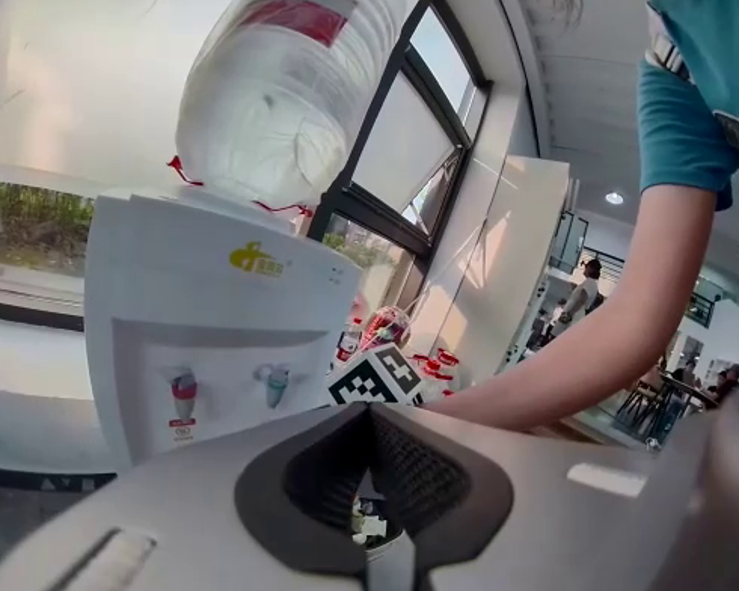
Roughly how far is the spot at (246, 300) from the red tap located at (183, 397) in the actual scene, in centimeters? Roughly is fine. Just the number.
12

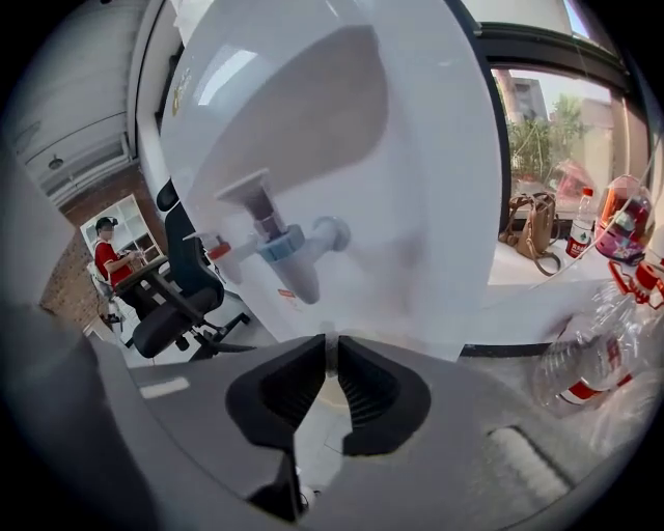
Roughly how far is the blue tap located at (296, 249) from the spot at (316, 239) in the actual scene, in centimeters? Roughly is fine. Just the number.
3

